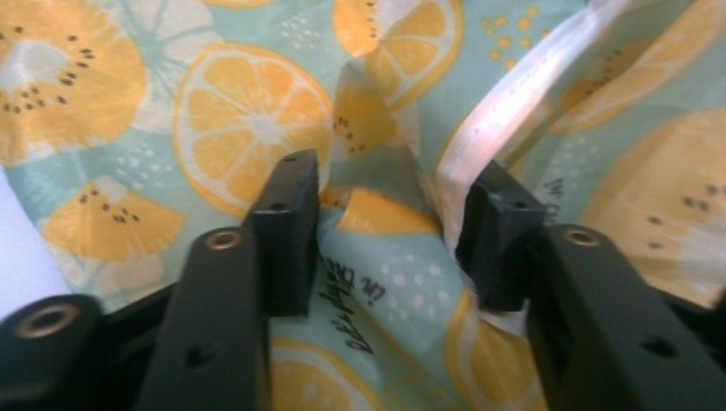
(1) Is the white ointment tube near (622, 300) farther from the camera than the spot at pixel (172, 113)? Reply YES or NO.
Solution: Not in this picture
